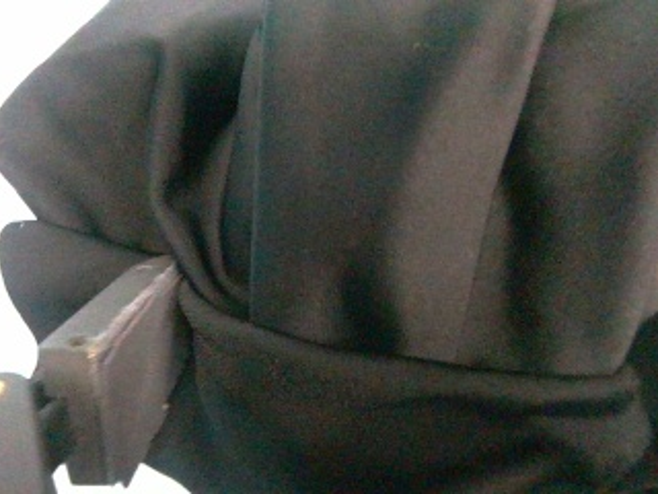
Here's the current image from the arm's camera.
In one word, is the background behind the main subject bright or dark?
Bright
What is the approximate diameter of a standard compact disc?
About 12 centimetres
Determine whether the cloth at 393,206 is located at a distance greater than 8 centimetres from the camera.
No.
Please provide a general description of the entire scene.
A dark, folded piece of fabric fills most of the view against a bright white background. A dark gripper part with worn edges enters from the lower left and meets the fabric.
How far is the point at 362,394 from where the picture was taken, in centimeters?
6.7 centimetres.
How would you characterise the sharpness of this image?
The image is somewhat blurry and grainy.
